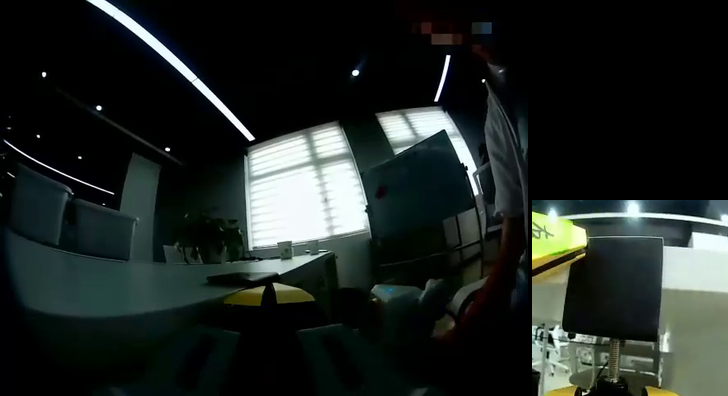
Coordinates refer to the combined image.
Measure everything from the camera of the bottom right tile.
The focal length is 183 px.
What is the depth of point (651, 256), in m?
0.087
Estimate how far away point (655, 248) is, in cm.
8.7
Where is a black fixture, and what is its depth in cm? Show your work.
Position in the image: (614, 286)
Opposite edges: (563, 325), (658, 332)
Apparent size = √((658 − 563)² + (332 − 325)²) = 95 px
Physical size ≈ 4.6 cm
Distance from the camera = focal length × physical size / apparent size = 183 × 4.6 / 95 = 8.9 cm
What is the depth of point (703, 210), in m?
2.700
